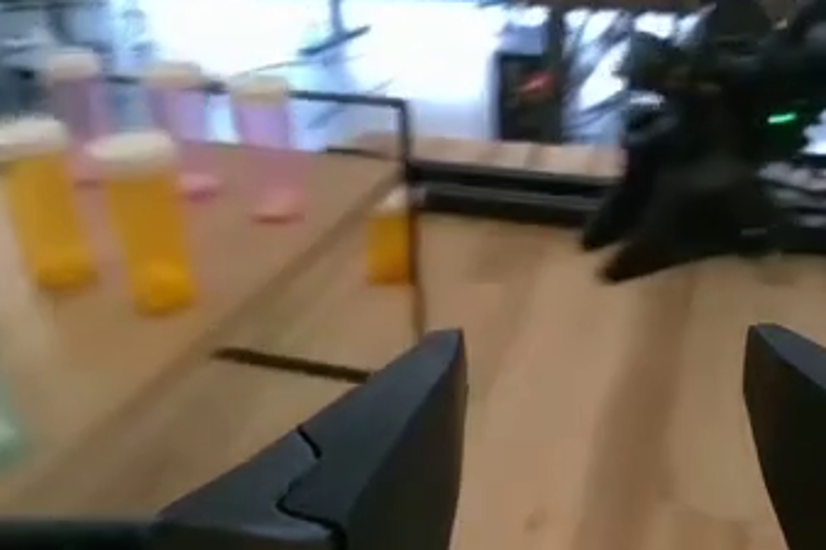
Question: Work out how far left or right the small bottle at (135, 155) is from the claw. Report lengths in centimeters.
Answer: left 14.0

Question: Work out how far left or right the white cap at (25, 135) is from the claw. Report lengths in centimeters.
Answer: left 18.8

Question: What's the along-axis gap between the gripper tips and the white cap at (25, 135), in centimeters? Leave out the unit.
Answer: 17.2

